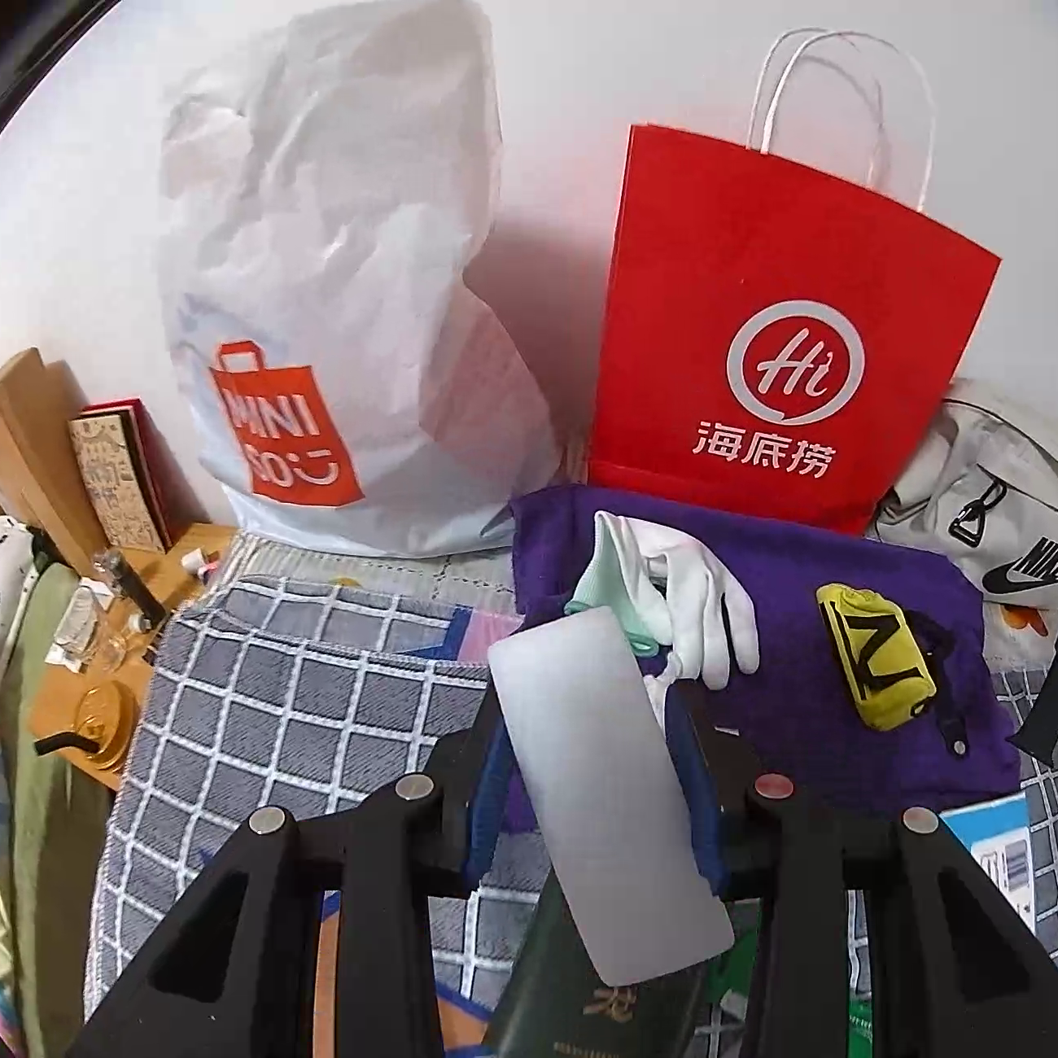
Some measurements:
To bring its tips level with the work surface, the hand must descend 5.8in.
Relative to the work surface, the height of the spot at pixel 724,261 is 8.0in.
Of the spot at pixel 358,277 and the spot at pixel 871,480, the spot at pixel 358,277 is higher.
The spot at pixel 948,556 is 1.6in above the work surface.
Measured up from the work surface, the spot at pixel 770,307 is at 7.2in.
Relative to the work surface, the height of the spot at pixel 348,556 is 0.0in.
